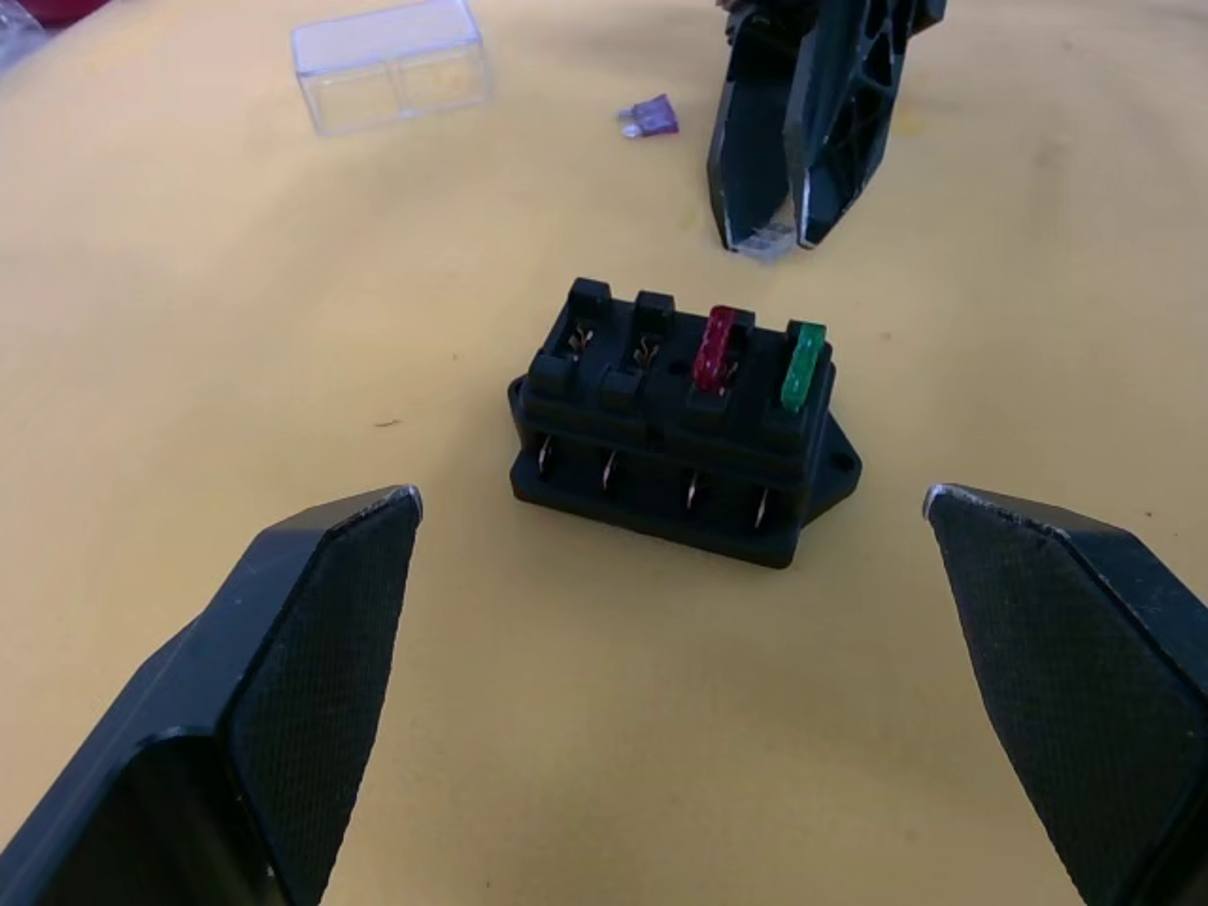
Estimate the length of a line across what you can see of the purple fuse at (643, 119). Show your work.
True span ~ 1.9 cm
Endpoints: (622, 125), (675, 112)
Span in the image = sqrt((675 - 622)**2 + (125 - 112)**2) = 55 px
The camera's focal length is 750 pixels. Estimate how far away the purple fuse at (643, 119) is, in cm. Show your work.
Distance from the camera = focal length * true span / span in the image = 750 * 1.9 / 55 = 25.9 cm
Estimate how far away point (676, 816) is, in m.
0.132
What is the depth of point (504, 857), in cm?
12.6
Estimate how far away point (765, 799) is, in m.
0.132
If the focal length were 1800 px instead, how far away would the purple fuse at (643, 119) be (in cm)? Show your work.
Distance from the camera = focal length * true span / span in the image = 1800 * 1.9 / 55 = 62.2 cm
